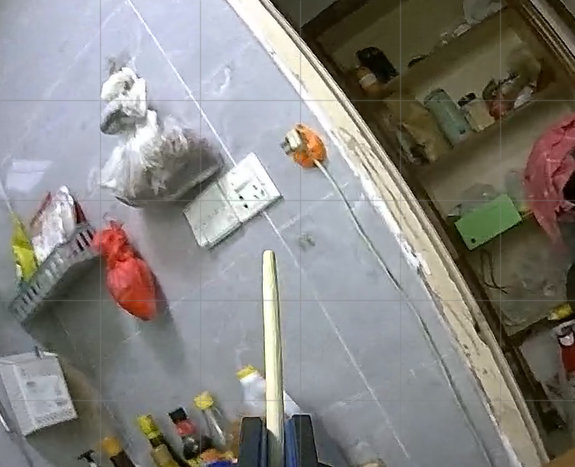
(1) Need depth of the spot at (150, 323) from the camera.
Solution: 0.88 m.
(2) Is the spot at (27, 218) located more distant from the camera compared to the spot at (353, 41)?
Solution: No.
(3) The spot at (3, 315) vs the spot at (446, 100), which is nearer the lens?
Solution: The spot at (3, 315).
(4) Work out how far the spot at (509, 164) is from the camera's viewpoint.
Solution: 1.82 m.
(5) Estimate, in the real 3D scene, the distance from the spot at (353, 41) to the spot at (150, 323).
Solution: 1.69 m.
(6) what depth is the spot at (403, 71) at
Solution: 1.94 m.
